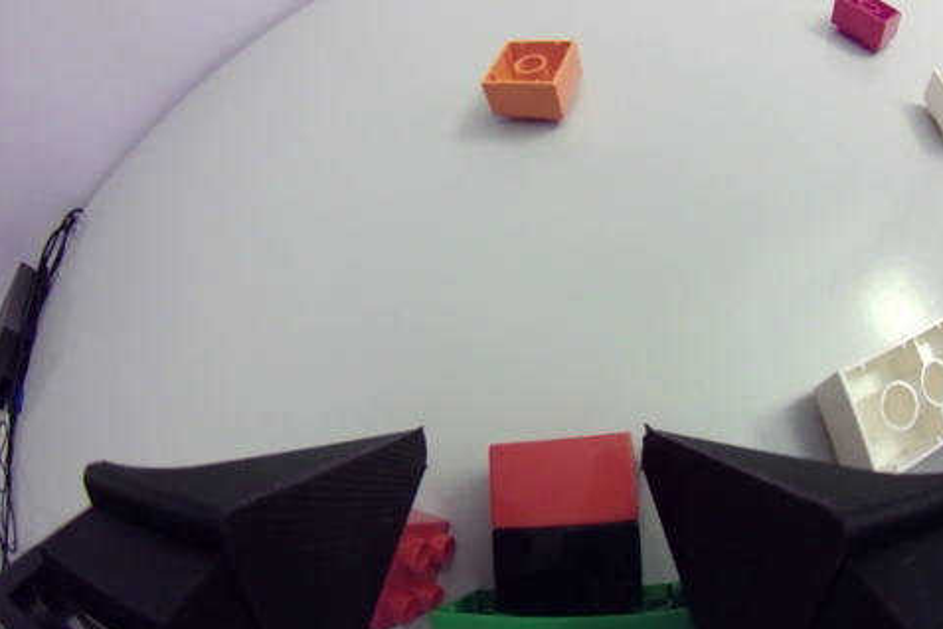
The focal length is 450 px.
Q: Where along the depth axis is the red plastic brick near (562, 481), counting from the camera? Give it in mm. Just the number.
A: 96
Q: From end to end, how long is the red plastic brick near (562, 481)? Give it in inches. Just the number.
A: 1.3
